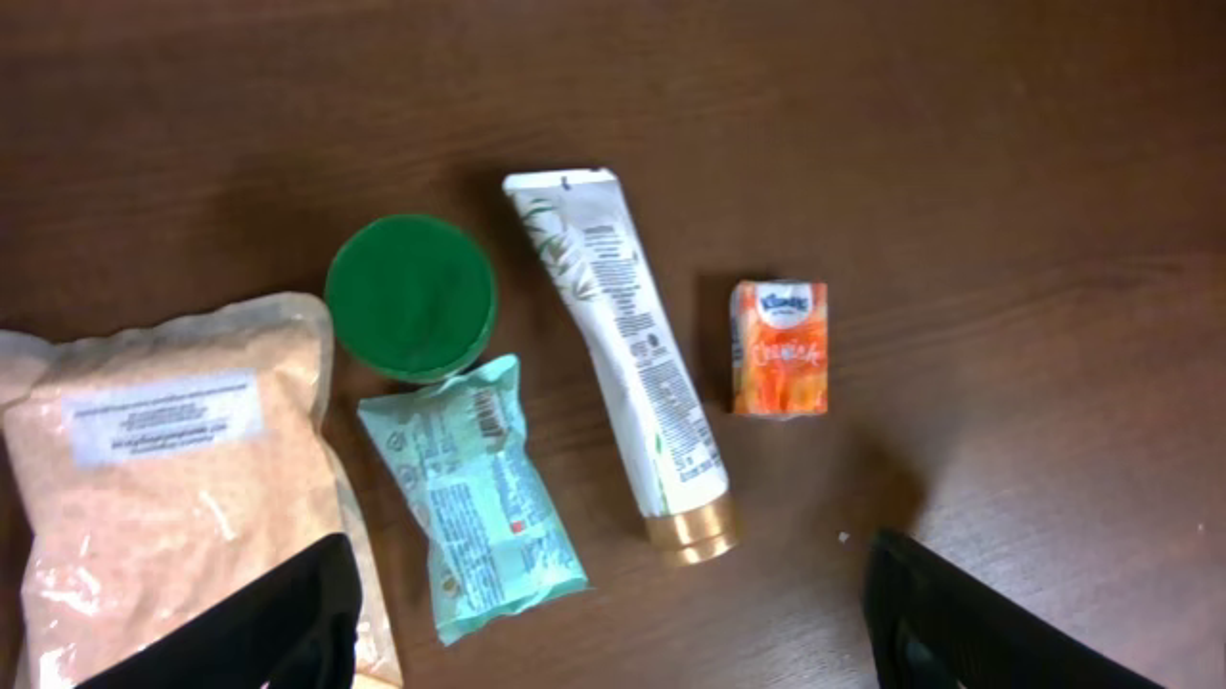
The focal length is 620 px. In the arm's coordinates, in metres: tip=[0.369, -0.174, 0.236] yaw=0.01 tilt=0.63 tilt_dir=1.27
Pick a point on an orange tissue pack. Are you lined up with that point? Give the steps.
Orange tissue pack: pixel (780, 351)
Spot straight below the gripper: (516, 474)
Gap right in the image ≈ 0.146 m
Gap up in the image ≈ 0.067 m
Image right, in the arm's axes = (cos(yaw), sin(yaw)) = (cos(0.01), sin(0.01)) = (1.000, 0.010)
Image up, in the arm's axes = (-sin(yaw), cos(yaw)) = (-0.010, 1.000)
Move = gap right × image right + gap up × image up = 0.146 × (1.000, 0.010) + 0.067 × (-0.010, 1.000) = (0.145, 0.068) m
Goal = tip + move = (0.369, -0.174) + (0.145, 0.068) = (0.514, -0.106) m
Distance to move = √(0.145² + 0.068²) = 0.160 m
Lined up (within 0.02 m)? 0.160 ≥ 0.02, so no
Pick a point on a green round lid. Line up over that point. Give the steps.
Green round lid: pixel (410, 293)
Spot straight below the gripper: (516, 474)
Gap right in the image ≈ -0.047 m
Gap up in the image ≈ 0.075 m
Image right, in the arm's axes = (cos(yaw), sin(yaw)) = (cos(0.01), sin(0.01)) = (1.000, 0.010)
Image up, in the arm's axes = (-sin(yaw), cos(yaw)) = (-0.010, 1.000)
Move = gap right × image right + gap up × image up = -0.047 × (1.000, 0.010) + 0.075 × (-0.010, 1.000) = (-0.048, 0.075) m
Goal = tip + move = (0.369, -0.174) + (-0.048, 0.075) = (0.321, -0.099) m
Distance to move = √((-0.048)² + 0.075²) = 0.089 m
Lined up before moving (within 0.02 m)? 0.089 ≥ 0.02, so no
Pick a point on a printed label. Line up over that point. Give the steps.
Printed label: pixel (188, 412)
Spot straight below the gripper: (516, 474)
Gap right in the image ≈ -0.148 m
Gap up in the image ≈ 0.027 m
Image right, in the arm's axes = (cos(yaw), sin(yaw)) = (cos(0.01), sin(0.01)) = (1.000, 0.010)
Image up, in the arm's axes = (-sin(yaw), cos(yaw)) = (-0.010, 1.000)
Move = gap right × image right + gap up × image up = -0.148 × (1.000, 0.010) + 0.027 × (-0.010, 1.000) = (-0.148, 0.026) m
Goal = tip + move = (0.369, -0.174) + (-0.148, 0.026) = (0.221, -0.148) m
Distance to move = √((-0.148)² + 0.026²) = 0.150 m
Lined up before moving (within 0.02 m)? 0.150 ≥ 0.02, so no
